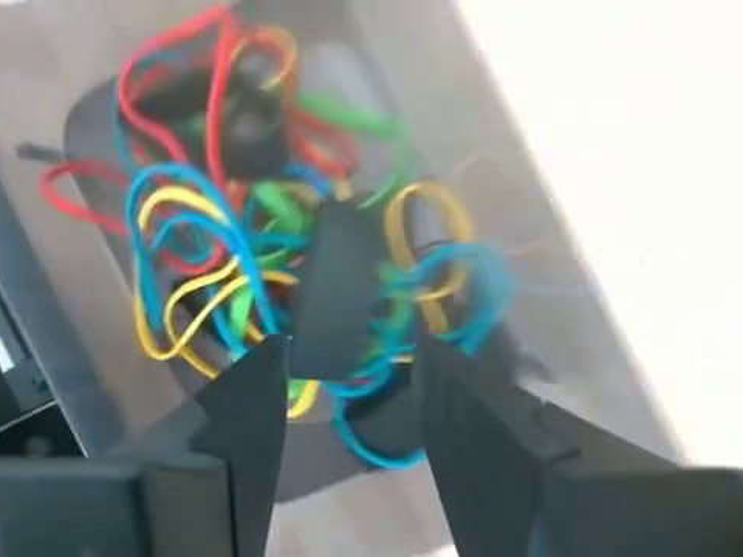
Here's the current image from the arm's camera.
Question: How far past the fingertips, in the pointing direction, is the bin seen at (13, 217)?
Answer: 9.9 centimetres

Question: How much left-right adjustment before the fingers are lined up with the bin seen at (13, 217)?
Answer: 12.6 centimetres left

